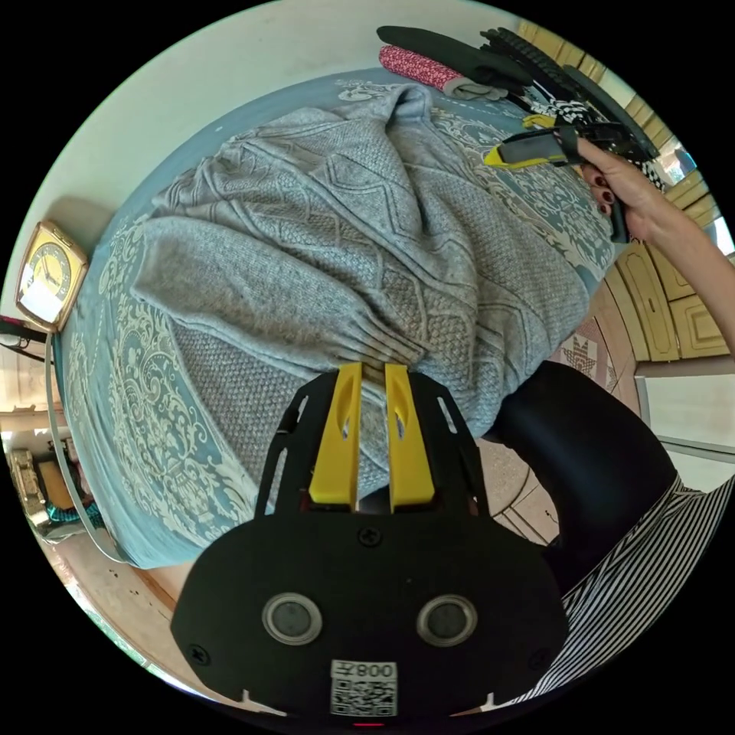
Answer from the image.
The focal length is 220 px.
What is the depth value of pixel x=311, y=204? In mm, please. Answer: 240 millimeters
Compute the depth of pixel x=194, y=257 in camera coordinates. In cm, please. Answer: 24.2 centimeters
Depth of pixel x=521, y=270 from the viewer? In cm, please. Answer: 22.3 centimeters
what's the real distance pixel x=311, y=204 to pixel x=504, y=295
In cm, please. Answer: 28.5 centimeters
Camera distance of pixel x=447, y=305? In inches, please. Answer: 8.6 inches
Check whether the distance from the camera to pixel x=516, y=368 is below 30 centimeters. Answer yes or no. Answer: Yes
